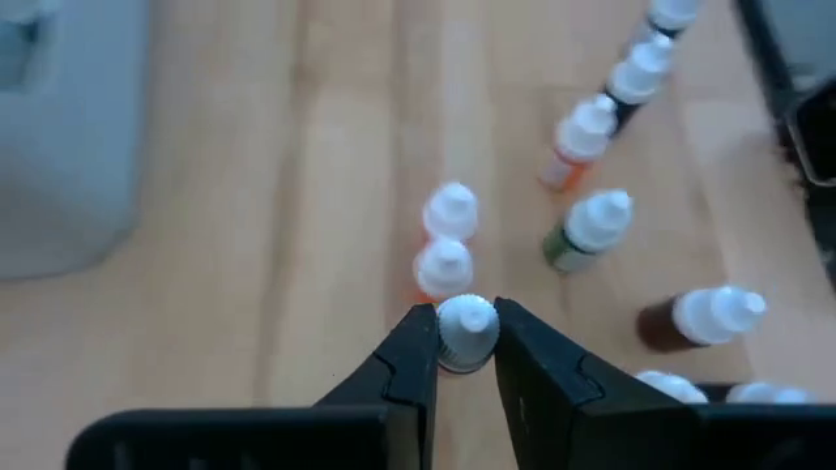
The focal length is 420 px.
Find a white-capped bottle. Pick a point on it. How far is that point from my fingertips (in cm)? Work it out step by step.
Where the fingertips would meet: at (460, 313), depth ≈ 11.0 cm
White-capped bottle: at (584, 129), depth ≈ 15.1 cm
Ahead = object depth - fingertip depth = 15.1 - 11.0 = 4.1 cm
Right of the fingertips ≈ 4.9 cm
Down from the fingertips ≈ -5.9 cm
Total distance = √(ahead² + right² + down²) = √(4.1² + 4.9² + (-5.9)²) = 8.7 cm
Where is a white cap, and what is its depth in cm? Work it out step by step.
Location: (468, 320)
Edge pixels: (467, 294), (469, 371)
Apparent size = √((469 - 467)² + (371 - 294)²) = 77 px
True size ≈ 1.8 cm
Distance from the camera = focal length × true size / apparent size = 420 × 1.8 / 77 = 9.8 cm
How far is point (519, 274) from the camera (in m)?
0.174
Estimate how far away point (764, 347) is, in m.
0.168
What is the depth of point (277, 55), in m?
0.207
